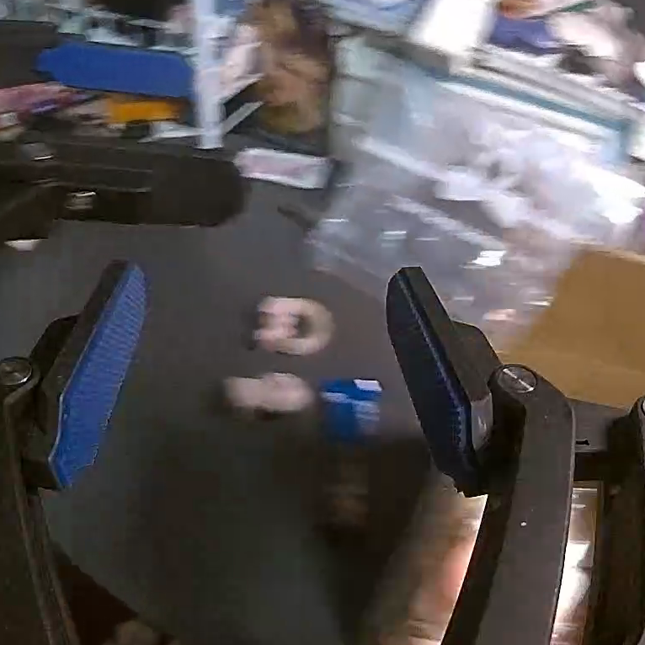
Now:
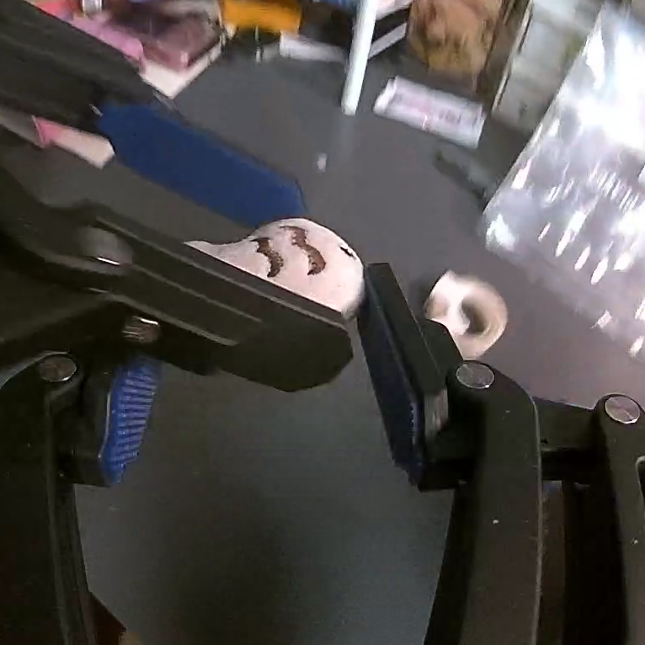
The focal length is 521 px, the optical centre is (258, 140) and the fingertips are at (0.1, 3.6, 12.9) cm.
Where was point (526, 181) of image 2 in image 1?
[341, 213]
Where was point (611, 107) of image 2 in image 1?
[409, 141]
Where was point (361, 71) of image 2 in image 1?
[214, 146]
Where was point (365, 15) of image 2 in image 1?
[206, 104]
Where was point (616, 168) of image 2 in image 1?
[417, 191]
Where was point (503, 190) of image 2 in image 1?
[322, 223]
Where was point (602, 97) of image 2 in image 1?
[399, 134]
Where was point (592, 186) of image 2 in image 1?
[400, 208]
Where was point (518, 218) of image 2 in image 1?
[337, 243]
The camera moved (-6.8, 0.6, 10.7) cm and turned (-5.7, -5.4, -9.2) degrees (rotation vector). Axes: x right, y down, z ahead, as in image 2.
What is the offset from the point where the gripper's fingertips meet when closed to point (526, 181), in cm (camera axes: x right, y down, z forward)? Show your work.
In image 1: (341, 213)
Lens distortion: too large to triangulate
Estimated depth ≈ 28.7 cm
Right of the camera ≈ 16.3 cm
Down from the camera ≈ 2.5 cm
Offset = (right, down, depth) − fingertips = (16.3, 2.5, 28.7) − (0.1, 3.6, 12.9) = (16.2, -1.1, 15.8) cm
Between the fingers? no
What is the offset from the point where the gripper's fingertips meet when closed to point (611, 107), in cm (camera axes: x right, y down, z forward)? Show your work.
In image 1: (409, 141)
Lens distortion: too large to triangulate
Estimated depth ≈ 26.9 cm
Right of the camera ≈ 21.9 cm
Down from the camera ≈ -2.1 cm
Offset = (right, down, depth) − fingertips = (21.9, -2.1, 26.9) − (0.1, 3.6, 12.9) = (21.8, -5.7, 14.0) cm
Between the fingers? no
